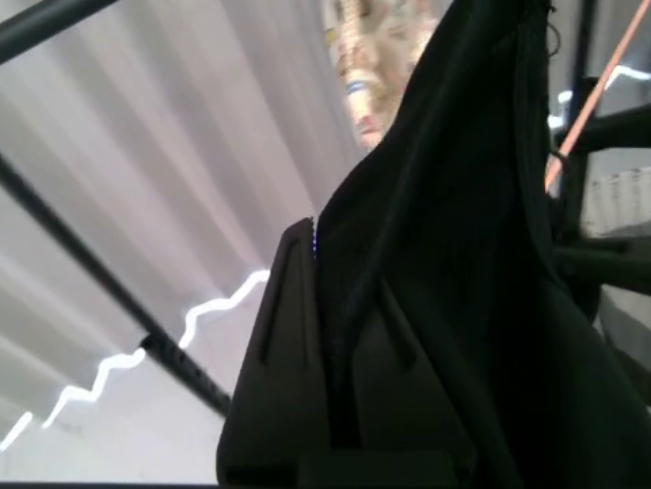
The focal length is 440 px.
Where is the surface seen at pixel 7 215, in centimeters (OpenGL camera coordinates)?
(-76.7, 7.1, -98.2)

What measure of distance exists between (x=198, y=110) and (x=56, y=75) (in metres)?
0.320

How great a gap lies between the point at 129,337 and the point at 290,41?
3.345 feet

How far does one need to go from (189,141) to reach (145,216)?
24.6 centimetres

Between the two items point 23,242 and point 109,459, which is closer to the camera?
point 23,242

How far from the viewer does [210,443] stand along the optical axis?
1225 mm

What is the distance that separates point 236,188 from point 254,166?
0.080 metres

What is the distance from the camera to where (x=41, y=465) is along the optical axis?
129.5cm

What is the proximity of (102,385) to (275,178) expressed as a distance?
91.9 cm

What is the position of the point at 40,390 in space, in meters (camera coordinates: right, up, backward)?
(-0.920, -0.472, -1.322)

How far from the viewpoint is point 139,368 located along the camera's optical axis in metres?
1.434

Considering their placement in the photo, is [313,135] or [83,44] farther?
[313,135]

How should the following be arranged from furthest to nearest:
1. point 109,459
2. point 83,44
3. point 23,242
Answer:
point 109,459, point 23,242, point 83,44

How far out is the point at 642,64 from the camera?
64.28 inches

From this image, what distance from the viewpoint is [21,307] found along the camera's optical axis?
1.140 meters

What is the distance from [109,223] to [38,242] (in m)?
0.179

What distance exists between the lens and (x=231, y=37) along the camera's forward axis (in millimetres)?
1000

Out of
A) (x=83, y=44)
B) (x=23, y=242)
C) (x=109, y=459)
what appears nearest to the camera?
(x=83, y=44)

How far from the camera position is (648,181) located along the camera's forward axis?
952 mm

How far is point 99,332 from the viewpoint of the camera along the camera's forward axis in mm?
1310

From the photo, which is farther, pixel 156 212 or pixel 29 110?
pixel 156 212

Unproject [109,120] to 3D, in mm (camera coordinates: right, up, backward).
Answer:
(-503, 289, -974)

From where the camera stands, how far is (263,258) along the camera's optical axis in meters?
1.448
